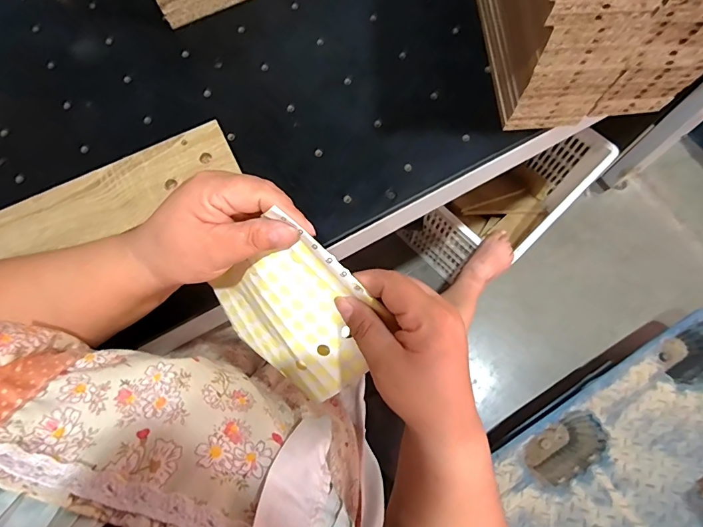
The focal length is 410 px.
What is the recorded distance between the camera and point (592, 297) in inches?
51.99

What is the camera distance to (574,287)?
1349 millimetres

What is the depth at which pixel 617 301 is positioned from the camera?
4.236ft

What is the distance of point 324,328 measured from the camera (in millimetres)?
298

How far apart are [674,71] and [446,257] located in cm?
85.4

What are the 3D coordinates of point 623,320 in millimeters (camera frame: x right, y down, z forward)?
(837, 175, 1277)

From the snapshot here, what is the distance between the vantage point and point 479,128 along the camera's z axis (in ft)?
1.664

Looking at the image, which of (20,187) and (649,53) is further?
(20,187)

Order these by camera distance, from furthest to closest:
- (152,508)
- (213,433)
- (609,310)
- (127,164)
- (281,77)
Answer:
(609,310), (281,77), (127,164), (213,433), (152,508)

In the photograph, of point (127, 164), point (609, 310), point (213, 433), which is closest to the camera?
point (213, 433)

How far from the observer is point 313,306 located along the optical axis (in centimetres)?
29.3

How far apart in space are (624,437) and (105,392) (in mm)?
1199

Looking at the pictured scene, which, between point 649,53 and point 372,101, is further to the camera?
point 372,101

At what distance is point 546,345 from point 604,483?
409mm

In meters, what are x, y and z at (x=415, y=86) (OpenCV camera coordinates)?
(0.081, -0.227, 0.530)

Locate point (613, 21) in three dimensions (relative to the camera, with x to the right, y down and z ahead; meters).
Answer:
(0.231, -0.214, 0.366)

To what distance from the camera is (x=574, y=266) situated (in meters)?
1.380

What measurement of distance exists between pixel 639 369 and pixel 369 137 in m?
1.030

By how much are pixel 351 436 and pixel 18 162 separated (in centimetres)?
52.6

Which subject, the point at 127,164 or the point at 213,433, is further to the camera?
the point at 127,164

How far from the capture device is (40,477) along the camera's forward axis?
0.200m

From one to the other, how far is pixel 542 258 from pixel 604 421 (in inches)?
21.94

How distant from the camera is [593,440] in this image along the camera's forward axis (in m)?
1.063
